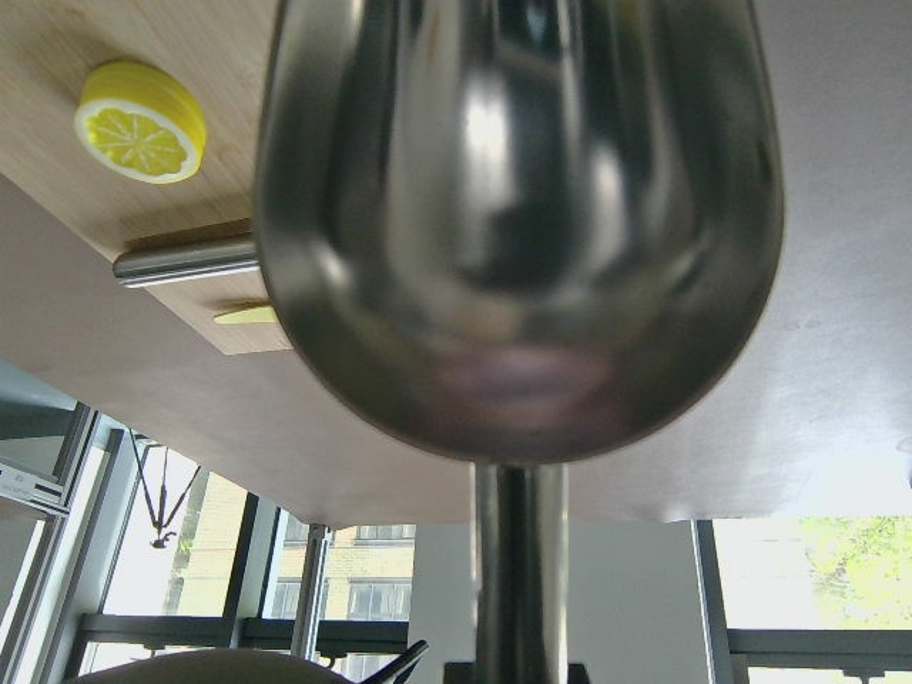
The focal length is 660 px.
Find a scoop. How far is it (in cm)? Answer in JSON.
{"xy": [517, 217], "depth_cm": 8.3}
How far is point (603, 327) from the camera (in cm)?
8.9
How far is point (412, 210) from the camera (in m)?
0.084
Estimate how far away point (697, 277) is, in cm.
9.5
